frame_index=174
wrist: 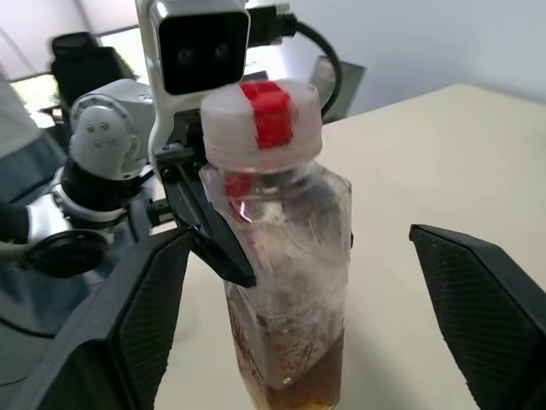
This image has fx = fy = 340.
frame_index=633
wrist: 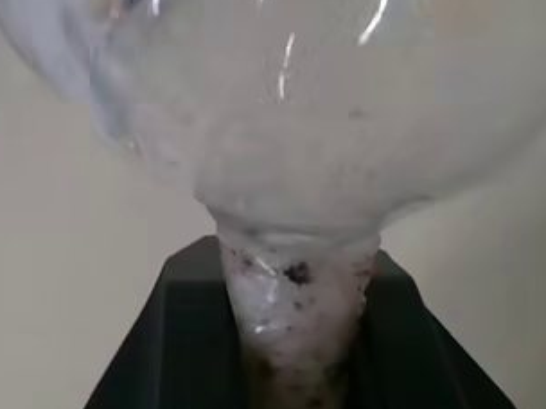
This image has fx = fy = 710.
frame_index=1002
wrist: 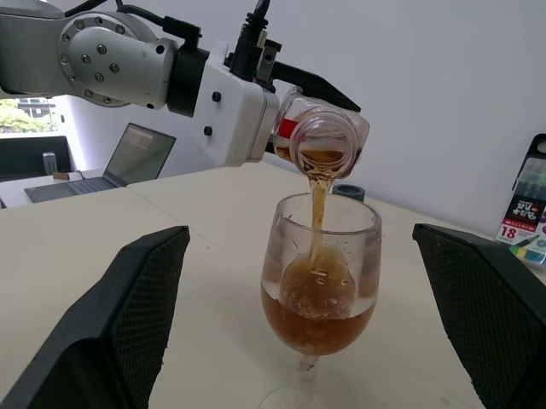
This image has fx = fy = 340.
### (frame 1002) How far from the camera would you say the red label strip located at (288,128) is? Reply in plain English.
Relative to the camera, the red label strip located at (288,128) sits at a depth of 7.5 inches.

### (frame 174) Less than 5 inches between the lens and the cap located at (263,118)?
yes

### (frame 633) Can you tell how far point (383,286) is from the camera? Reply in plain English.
Point (383,286) sits 3.0 inches from the camera.

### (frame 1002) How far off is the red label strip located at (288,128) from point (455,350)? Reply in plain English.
Measured point to point, point (455,350) and the red label strip located at (288,128) are 5.5 inches apart.

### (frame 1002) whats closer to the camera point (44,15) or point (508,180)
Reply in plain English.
Weighing point (44,15) against point (508,180) for camera distance, the nearer is point (44,15).

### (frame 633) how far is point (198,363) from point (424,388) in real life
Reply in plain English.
The segment joining point (424,388) and point (198,363) has a length of 0.8 inches.

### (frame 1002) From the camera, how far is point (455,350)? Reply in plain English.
The distance from the camera to point (455,350) is 3.2 inches.

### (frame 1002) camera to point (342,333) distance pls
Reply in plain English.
The depth of point (342,333) is 7.4 inches.

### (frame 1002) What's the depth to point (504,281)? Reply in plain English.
The camera depth at point (504,281) is 2.6 inches.

